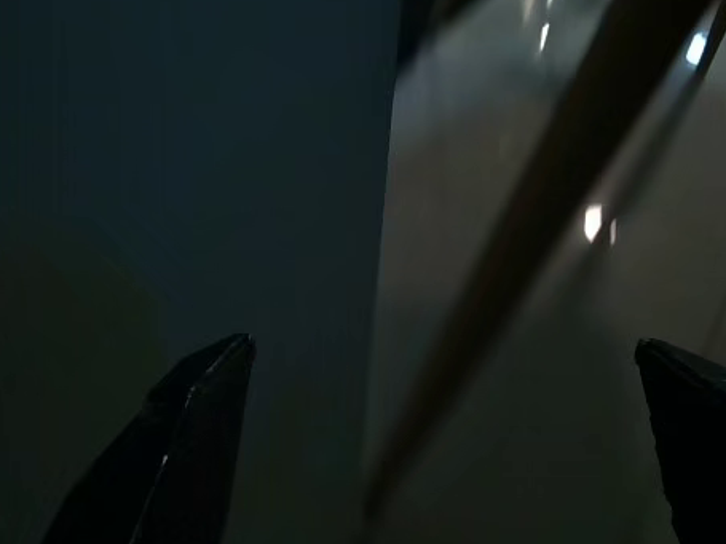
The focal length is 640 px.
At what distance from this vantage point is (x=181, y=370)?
0.097m

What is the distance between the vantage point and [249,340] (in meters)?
0.114

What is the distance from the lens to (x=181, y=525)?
0.259 ft

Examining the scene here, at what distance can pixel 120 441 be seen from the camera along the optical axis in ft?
0.270
